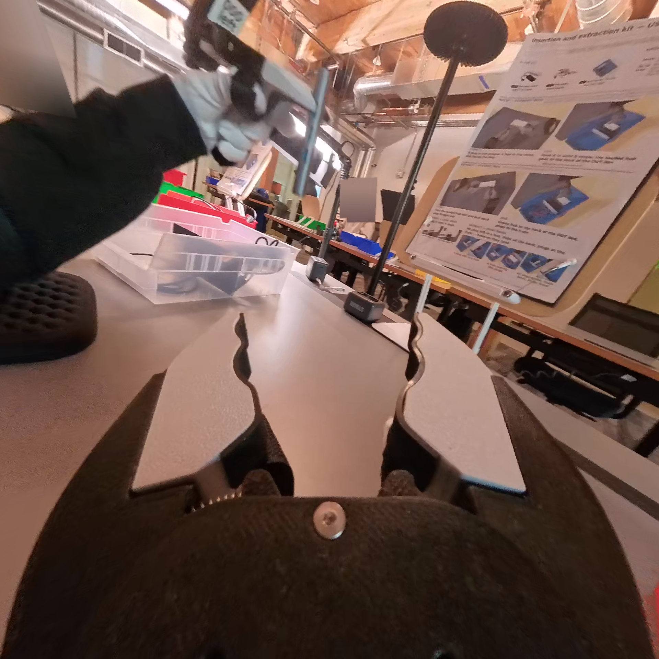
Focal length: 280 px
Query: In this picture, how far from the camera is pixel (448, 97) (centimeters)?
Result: 432.9 centimetres
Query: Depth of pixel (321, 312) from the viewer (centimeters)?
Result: 57.7 centimetres
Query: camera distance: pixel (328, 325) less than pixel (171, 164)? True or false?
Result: false
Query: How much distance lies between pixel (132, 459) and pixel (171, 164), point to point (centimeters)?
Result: 34.5 centimetres
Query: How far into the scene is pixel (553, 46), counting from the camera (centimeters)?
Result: 47.8 centimetres
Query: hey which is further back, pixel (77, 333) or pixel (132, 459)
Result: pixel (77, 333)
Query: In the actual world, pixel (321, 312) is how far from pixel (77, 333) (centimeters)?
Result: 39.0 centimetres
